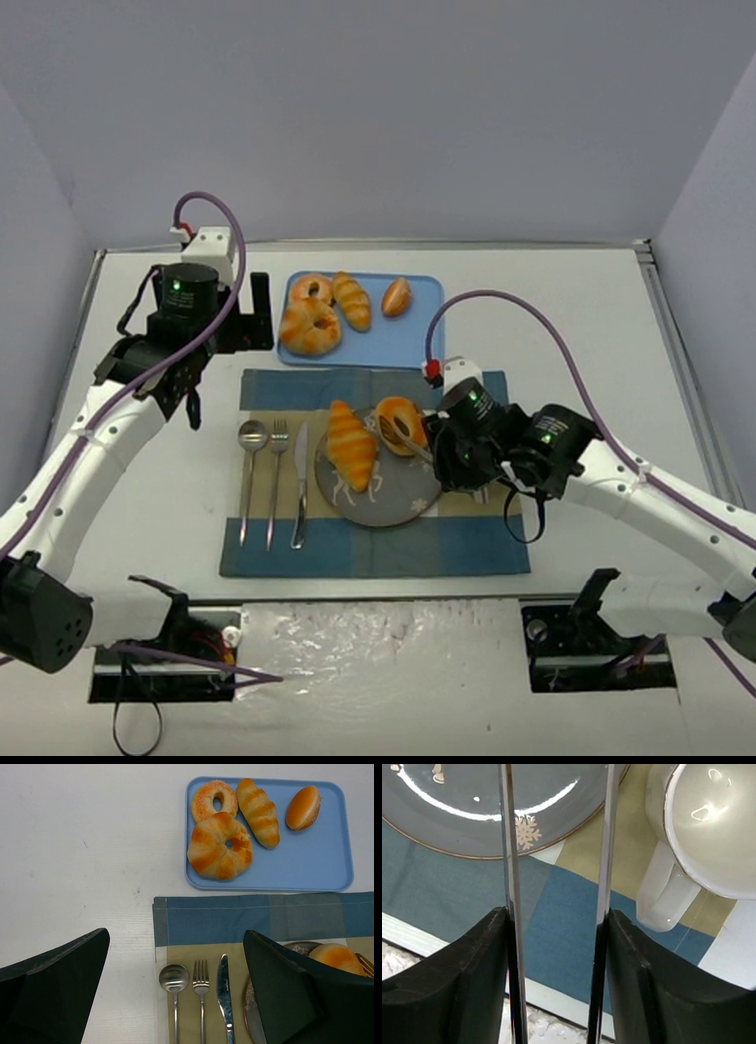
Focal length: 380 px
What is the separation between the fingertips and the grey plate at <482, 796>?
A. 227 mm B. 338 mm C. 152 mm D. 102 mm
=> C. 152 mm
